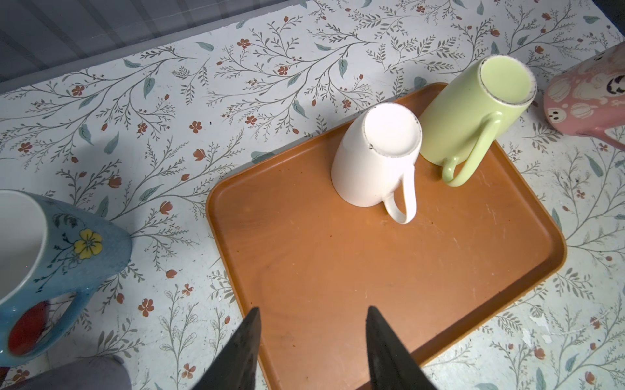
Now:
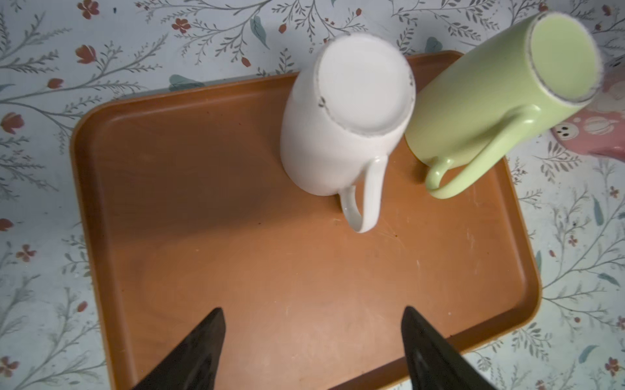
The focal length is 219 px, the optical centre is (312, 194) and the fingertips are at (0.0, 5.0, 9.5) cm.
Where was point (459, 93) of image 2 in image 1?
[447, 114]
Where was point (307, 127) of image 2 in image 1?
[361, 162]
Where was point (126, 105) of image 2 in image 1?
[232, 178]
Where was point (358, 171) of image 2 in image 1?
[397, 181]
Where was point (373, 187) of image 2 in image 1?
[409, 189]
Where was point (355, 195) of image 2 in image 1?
[395, 199]
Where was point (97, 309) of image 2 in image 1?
[242, 316]
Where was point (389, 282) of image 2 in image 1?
[437, 259]
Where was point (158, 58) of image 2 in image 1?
[241, 144]
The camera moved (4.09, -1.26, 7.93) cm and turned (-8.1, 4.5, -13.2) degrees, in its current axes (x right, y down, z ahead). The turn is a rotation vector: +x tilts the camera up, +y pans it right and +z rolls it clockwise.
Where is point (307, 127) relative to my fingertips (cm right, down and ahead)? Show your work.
Match in image 1: (361, 162)
Lens distortion: small
Corrected for the turn = (361, 162) rotated by (8.1, -4.5, 13.2) degrees = (354, 141)
Disparity in x = 354 - 307 = 47 px
Pixels from centre = 354 - 312 = 42 px
Depth = (focal length · move right - pixels from centre · move ahead) / disparity = (219 · 4.09 - 42 · 7.93) / 47 = (895.71 - 333.06) / 47 = 562.65 / 47 = 12.0 cm
Right of the camera ≈ -0.2 cm
Down from the camera ≈ -3.5 cm
From the fingertips = (right, down, depth) - fingertips = (-0.2, -3.5, 12.0) - (0.0, 5.0, 9.5) = (-0.2, -8.5, 2.5) cm
Between the fingers? no
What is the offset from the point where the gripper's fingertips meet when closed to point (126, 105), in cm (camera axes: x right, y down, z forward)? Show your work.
Match in image 1: (232, 178)
Lens distortion: small
Corrected for the turn = (232, 178) rotated by (8.1, -4.5, 13.2) degrees = (219, 124)
Disparity in x = 219 - 126 = 93 px
Pixels from centre = 219 - 312 = -93 px
Depth = (focal length · move right - pixels from centre · move ahead) / disparity = (219 · 4.09 - (-93) · 7.93) / 93 = (895.71 - (-737.49)) / 93 = 1633.2 / 93 = 17.6 cm
Right of the camera ≈ -15.0 cm
Down from the camera ≈ -6.7 cm
From the fingertips = (right, down, depth) - fingertips = (-15.0, -6.7, 17.6) - (0.0, 5.0, 9.5) = (-15.0, -11.7, 8.1) cm
Between the fingers? no
